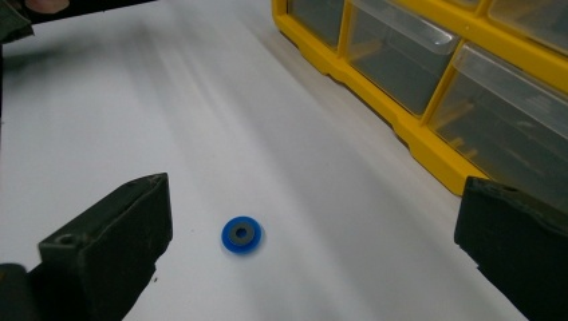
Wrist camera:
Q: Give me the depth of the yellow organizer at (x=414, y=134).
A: Close to 25.5 centimetres.
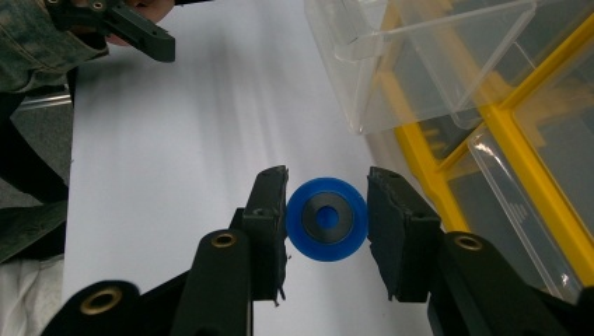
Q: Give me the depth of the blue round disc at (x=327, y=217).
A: Close to 8.8 centimetres.
